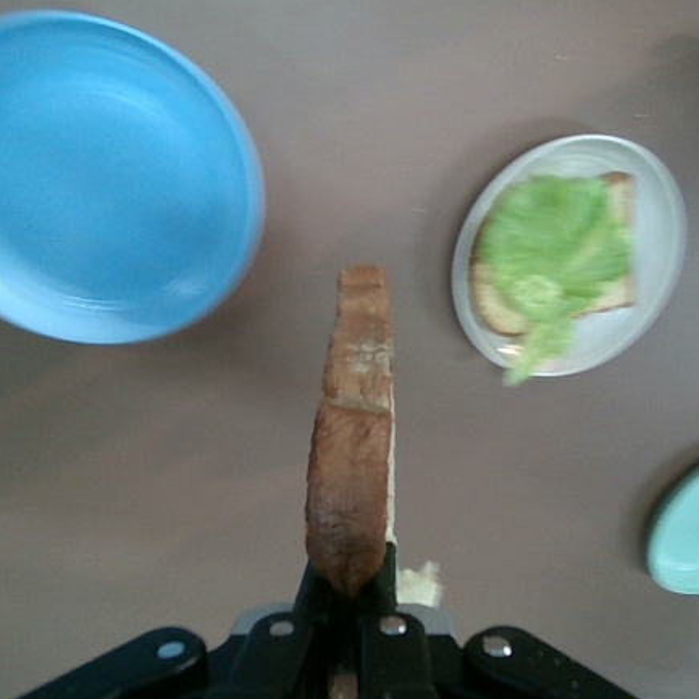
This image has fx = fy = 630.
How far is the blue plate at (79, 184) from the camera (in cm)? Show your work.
Actual size ~ 19.9 cm
Opposite edges: (5, 319), (146, 36)
Size in the image = sqrt((146 - 5)**2 + (319 - 36)**2) = 316 px
Depth = focal length * actual size / size in the image = 630 * 19.9 / 316 = 39.7 cm
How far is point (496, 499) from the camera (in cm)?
62.5
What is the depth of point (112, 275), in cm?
42.3
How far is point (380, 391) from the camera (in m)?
0.143
